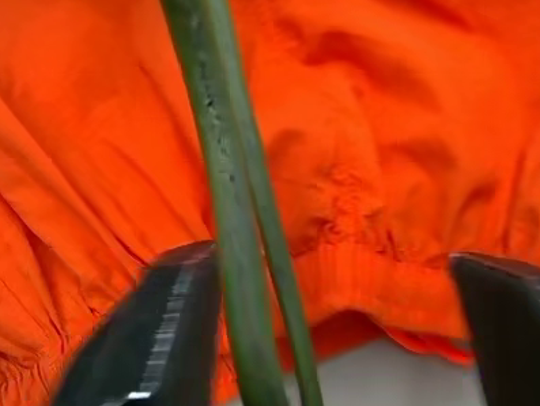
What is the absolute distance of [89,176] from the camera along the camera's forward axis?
0.639 ft

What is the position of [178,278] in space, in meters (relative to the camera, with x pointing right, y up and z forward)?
(-0.013, -0.011, 0.081)

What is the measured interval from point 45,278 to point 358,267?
0.349ft

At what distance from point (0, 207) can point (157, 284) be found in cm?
14.0

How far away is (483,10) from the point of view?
0.621 feet

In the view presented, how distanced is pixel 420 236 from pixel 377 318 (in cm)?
3.1

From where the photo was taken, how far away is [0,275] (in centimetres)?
18.4

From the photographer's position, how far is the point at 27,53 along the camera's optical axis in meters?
0.212

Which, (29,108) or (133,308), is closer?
(133,308)

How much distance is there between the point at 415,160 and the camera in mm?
177

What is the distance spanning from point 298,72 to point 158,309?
0.449 feet

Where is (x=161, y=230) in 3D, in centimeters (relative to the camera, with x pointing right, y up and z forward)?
(-3.7, -0.9, 18.8)

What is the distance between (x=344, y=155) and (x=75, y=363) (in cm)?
12.2

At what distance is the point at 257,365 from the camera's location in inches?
3.19

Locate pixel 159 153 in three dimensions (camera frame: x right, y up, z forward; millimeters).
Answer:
(-39, 18, 195)

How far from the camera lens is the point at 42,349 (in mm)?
178

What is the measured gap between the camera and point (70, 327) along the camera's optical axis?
181 mm

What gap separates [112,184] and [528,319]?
0.509 feet

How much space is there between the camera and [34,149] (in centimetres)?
19.2

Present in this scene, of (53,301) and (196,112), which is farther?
(53,301)

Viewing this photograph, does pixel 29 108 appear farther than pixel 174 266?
Yes
